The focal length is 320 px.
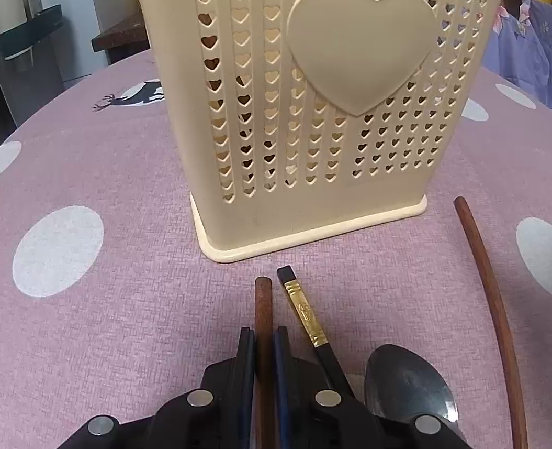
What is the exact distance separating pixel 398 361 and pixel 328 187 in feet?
0.26

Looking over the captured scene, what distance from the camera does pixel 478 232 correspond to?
16.3 centimetres

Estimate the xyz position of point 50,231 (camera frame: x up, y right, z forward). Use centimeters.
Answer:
(-0.1, -14.4, 17.0)

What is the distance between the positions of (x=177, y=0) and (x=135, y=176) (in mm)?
154

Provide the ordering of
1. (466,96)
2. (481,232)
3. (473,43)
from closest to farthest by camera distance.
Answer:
(473,43), (466,96), (481,232)

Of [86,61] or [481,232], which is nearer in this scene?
[481,232]

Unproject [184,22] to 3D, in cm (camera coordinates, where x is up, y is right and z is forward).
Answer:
(5.5, -2.4, 7.1)

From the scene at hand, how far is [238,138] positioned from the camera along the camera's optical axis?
0.11 m

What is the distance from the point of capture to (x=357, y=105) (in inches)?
4.27

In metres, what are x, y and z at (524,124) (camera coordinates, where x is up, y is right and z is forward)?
(0.126, 0.293, 0.282)

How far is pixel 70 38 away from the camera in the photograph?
62.1cm

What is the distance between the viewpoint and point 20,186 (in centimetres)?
20.4

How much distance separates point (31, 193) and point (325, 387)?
0.808 feet

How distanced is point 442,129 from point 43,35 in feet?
2.58

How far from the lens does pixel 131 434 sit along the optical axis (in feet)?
0.20

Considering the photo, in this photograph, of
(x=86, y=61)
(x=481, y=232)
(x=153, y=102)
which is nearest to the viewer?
(x=481, y=232)

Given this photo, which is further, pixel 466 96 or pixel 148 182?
pixel 148 182

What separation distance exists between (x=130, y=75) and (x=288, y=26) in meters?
0.34

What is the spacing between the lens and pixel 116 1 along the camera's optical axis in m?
0.66

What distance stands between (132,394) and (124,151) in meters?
0.18

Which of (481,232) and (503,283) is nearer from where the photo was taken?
(503,283)

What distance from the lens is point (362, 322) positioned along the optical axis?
0.433ft

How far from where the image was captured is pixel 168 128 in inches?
9.48
